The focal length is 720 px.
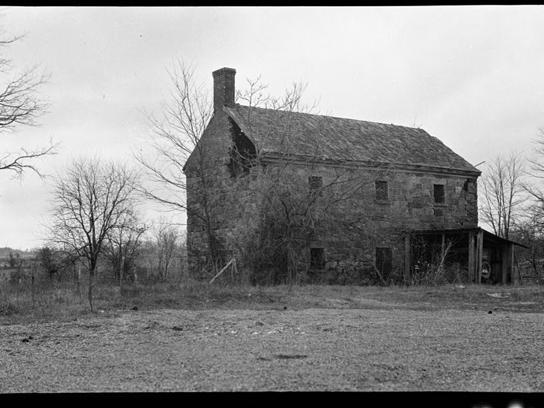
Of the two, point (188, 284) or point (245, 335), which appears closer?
point (245, 335)

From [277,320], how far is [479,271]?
14.4 metres

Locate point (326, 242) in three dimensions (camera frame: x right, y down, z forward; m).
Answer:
(1.92, 1.37, 25.33)

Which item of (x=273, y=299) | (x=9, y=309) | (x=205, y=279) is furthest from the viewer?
(x=205, y=279)

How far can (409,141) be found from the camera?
101ft

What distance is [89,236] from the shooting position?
116 feet

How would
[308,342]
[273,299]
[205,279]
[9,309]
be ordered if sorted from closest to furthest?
[308,342]
[9,309]
[273,299]
[205,279]

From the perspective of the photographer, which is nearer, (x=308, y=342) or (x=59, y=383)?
(x=59, y=383)

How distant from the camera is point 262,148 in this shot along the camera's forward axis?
962 inches

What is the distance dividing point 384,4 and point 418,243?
21580 mm

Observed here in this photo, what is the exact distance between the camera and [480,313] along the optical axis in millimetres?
15395

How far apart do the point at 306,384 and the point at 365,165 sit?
19.5 meters

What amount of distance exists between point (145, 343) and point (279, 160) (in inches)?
567

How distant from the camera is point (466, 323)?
43.3 ft

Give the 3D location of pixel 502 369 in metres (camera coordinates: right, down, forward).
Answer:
(2.74, 1.97, 8.52)

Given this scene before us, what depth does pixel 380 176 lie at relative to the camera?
2699 cm

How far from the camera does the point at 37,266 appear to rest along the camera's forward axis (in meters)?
20.4

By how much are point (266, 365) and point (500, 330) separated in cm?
505

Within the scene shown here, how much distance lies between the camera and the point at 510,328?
487 inches

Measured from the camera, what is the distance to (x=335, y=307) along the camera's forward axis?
638 inches

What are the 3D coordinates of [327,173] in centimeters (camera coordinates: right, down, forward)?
(201, -110, 2582)

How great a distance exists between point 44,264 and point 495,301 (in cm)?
1599

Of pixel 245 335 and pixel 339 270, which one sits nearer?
pixel 245 335
